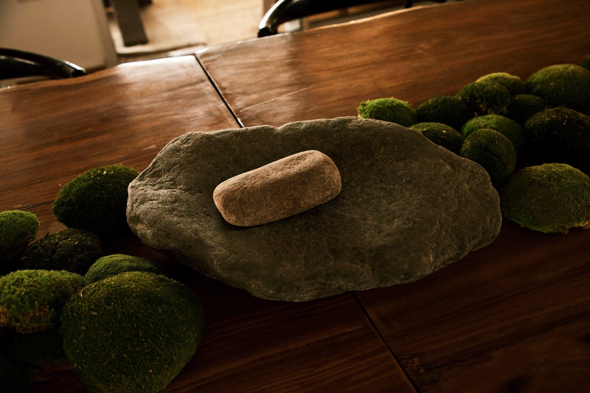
**What is the depth value of the large grey grinding stone at <330, 238>?**
Around 0.800 metres.

**Need depth of the green moss ball at <96, 199> from the camera.**
Around 0.881 metres.

**Depth estimate for the smaller brown grinding stone at <278, 189>, please.**
Around 0.814 metres.

